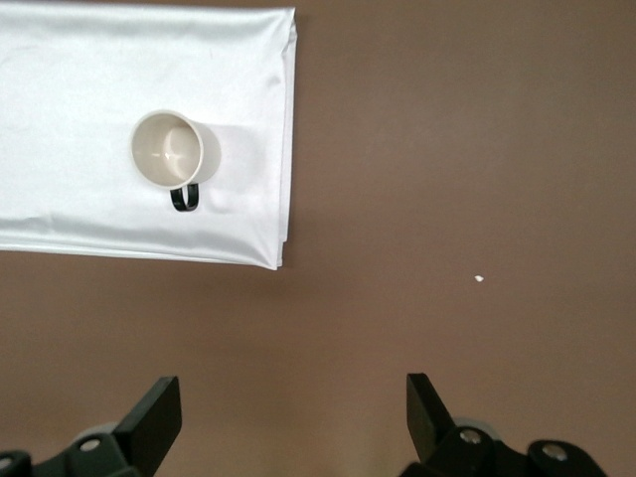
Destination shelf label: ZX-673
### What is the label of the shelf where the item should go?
The destination shelf label is ZX-673.

### How far away from the viewer does the small white crumb at 478,279 sit? Use a full sentence.
The image puts the small white crumb at 478,279 at a depth of 54.9 centimeters.

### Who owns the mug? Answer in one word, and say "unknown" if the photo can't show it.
Unknown

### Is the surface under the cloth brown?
Yes, the surface is brown.

### Is pixel 205,154 farther from the camera than pixel 232,440? (yes/no)
no

### Find the distance between pixel 398,151 and the small white crumb at 478,279. Use a full sentence.
The segment joining pixel 398,151 and the small white crumb at 478,279 has a length of 21.5 centimeters.

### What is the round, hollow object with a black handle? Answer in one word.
Mug

